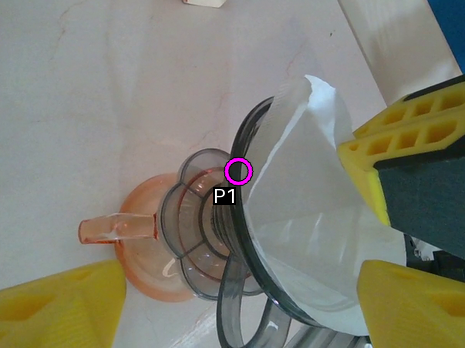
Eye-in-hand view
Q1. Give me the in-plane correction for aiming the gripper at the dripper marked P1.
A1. left: 0.0 in / up: 0.8 in

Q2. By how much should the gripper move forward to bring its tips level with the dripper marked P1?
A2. approx. 1.3 in

